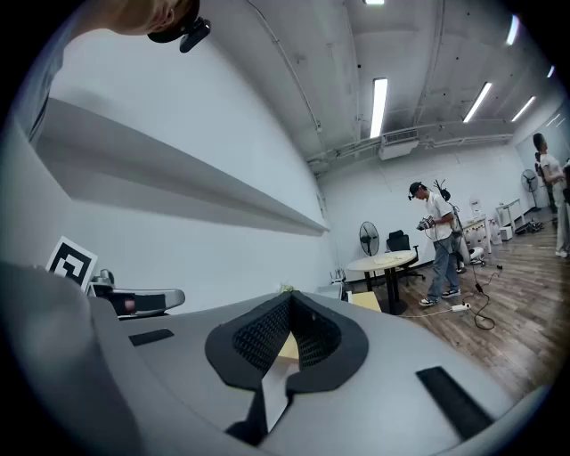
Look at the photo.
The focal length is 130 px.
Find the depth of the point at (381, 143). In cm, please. The point at (381, 143) sits about 240.8 cm away.
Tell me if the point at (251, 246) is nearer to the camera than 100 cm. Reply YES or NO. YES
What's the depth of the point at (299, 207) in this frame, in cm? It's about 125.4 cm away.
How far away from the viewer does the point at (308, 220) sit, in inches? It's about 63.5 in away.
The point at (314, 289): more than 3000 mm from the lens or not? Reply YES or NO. NO
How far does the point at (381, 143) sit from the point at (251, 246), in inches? About 135.6 in, straight-line.
